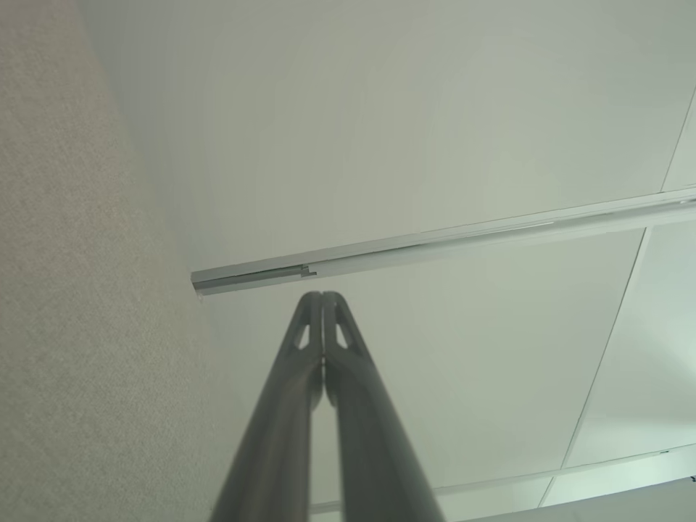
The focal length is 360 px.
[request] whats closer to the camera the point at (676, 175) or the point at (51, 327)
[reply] The point at (51, 327).
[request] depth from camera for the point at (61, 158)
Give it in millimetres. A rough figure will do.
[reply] ~206 mm.
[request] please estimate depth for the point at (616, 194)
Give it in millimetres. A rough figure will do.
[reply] ~781 mm.
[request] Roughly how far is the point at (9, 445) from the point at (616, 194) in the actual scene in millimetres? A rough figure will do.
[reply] ~997 mm.
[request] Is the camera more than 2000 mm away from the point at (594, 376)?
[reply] No.
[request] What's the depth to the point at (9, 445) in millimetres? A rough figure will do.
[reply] ~139 mm.
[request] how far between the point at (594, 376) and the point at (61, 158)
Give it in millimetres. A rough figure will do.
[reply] ~1299 mm.
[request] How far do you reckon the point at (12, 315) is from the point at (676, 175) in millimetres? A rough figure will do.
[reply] ~1106 mm.
